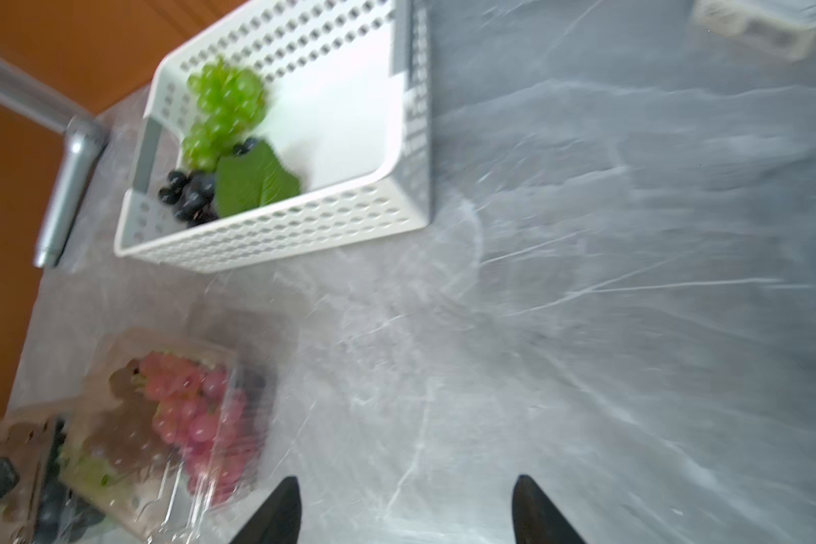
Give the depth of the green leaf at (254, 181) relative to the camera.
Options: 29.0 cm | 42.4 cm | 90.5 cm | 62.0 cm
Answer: 29.0 cm
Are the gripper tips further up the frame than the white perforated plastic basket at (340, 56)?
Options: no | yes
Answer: no
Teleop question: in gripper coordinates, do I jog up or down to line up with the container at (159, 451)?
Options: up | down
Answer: down
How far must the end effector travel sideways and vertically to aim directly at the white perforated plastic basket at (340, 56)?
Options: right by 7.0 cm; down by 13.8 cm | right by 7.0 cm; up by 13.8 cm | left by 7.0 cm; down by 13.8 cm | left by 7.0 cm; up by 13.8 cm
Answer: left by 7.0 cm; up by 13.8 cm
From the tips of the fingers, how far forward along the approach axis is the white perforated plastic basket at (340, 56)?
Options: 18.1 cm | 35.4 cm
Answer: 35.4 cm
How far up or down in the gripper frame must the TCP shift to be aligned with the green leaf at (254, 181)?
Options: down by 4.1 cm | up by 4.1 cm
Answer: up by 4.1 cm
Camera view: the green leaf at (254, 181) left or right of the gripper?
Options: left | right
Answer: left
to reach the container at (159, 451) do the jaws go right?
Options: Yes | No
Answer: No
